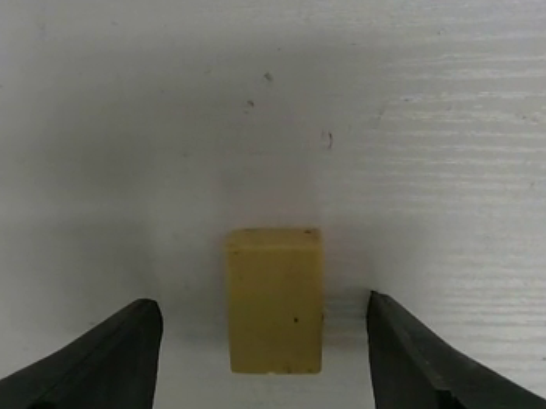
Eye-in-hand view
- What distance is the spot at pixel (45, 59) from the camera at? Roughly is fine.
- about 14 cm
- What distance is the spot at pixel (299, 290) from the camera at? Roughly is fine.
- about 14 cm
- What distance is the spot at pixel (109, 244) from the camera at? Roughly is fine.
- about 15 cm
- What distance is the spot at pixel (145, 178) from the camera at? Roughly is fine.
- about 15 cm
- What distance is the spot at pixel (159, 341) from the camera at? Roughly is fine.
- about 15 cm
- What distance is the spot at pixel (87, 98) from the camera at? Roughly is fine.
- about 14 cm
